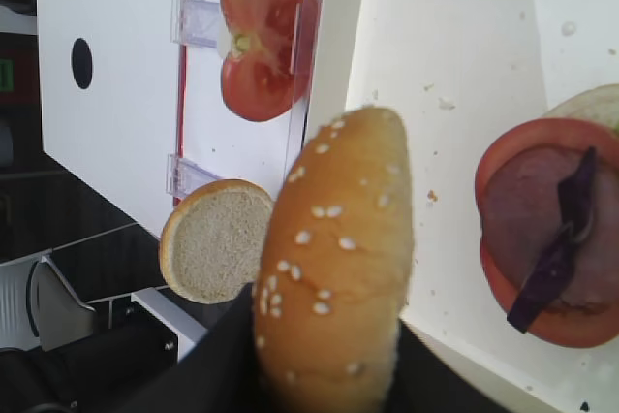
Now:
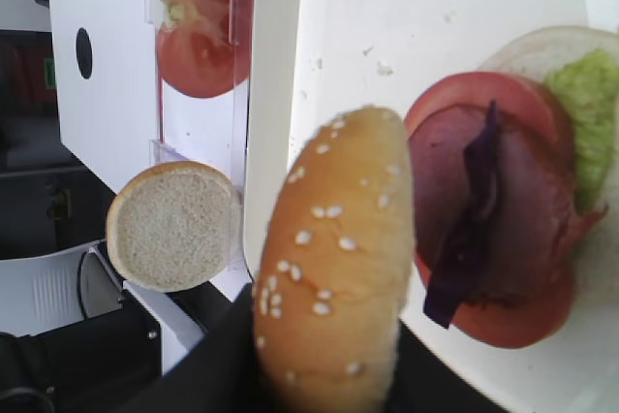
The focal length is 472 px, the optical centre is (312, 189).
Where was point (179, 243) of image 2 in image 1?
[225, 257]
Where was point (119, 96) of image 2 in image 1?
[127, 109]
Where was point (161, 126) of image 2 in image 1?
[180, 141]
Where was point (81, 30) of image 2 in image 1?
[80, 40]
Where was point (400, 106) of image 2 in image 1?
[461, 137]
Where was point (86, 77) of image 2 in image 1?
[83, 87]
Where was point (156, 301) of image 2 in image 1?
[170, 312]
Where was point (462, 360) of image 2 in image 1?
[516, 360]
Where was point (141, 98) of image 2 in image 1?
[156, 112]
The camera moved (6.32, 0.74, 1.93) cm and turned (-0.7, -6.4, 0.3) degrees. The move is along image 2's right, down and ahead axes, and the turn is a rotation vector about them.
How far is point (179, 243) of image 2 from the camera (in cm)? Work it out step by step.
Same point in image 1: (225, 257)
Lens distortion: small
Corrected for the turn = (225, 257) rotated by (0.7, 6.4, -0.3) degrees = (279, 251)
Parallax in x = 279 - 179 = 100 px
Pixels from centre = 279 - 312 = -33 px
Depth = (focal length * move right - pixels from centre * move ahead) / parallax = (472 * 6.32 - (-33) * 1.93) / 100 = (2983.04 - (-63.69)) / 100 = 3046.73 / 100 = 30.5 cm
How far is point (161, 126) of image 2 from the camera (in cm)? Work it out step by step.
Same point in image 1: (180, 141)
Lens distortion: small
Corrected for the turn = (180, 141) rotated by (0.7, 6.4, -0.3) degrees = (235, 137)
Parallax in x = 235 - 161 = 74 px
Pixels from centre = 235 - 312 = -77 px
Depth = (focal length * move right - pixels from centre * move ahead) / parallax = (472 * 6.32 - (-77) * 1.93) / 74 = (2983.04 - (-148.61)) / 74 = 3131.65 / 74 = 42.3 cm
